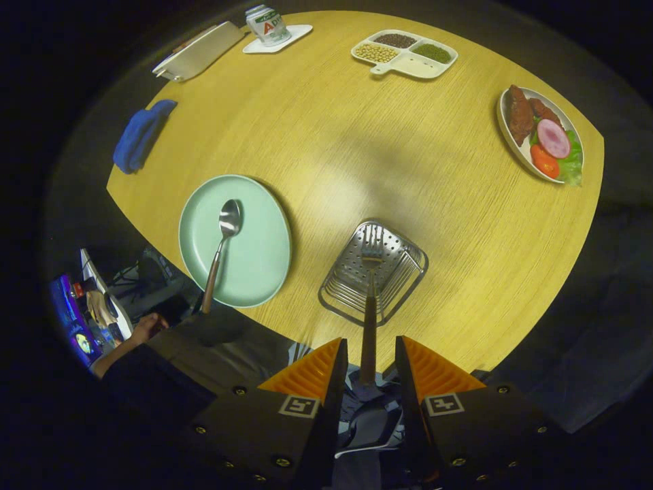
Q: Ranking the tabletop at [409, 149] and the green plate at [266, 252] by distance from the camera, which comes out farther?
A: green plate
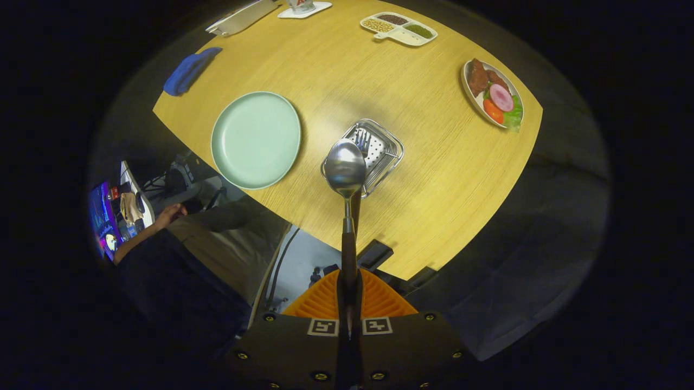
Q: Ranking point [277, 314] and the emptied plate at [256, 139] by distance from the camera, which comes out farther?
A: emptied plate at [256, 139]
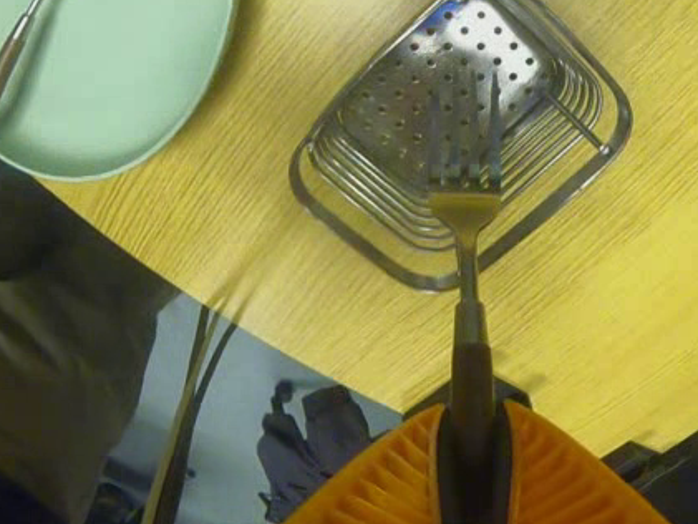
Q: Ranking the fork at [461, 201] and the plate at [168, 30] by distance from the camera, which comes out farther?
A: plate
